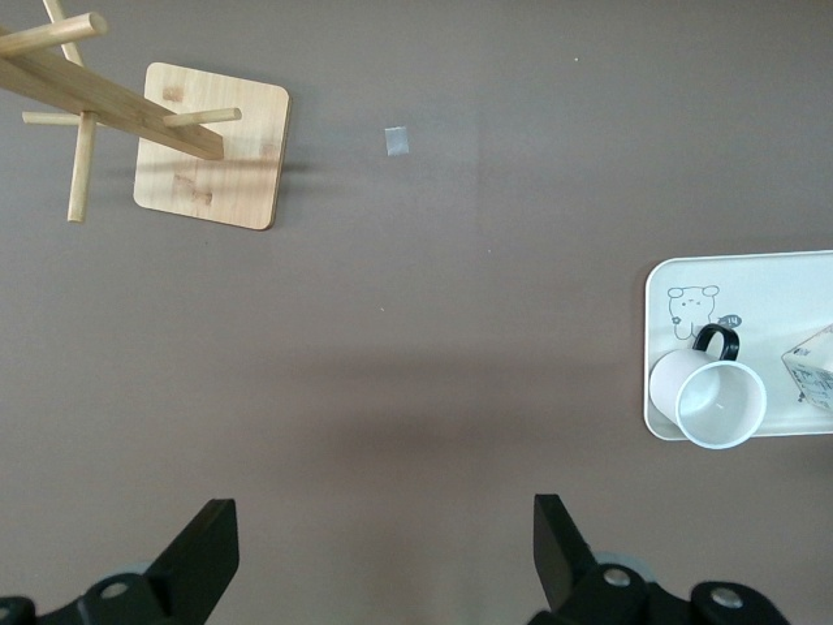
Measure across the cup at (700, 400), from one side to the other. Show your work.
Real size ≈ 9.1 cm
Edges: (673, 421), (746, 367)
Apparent size = √((746 - 673)² + (421 - 367)²) = 91 px
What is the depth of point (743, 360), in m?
0.599
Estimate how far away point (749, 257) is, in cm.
58.0
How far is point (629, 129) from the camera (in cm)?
56.2
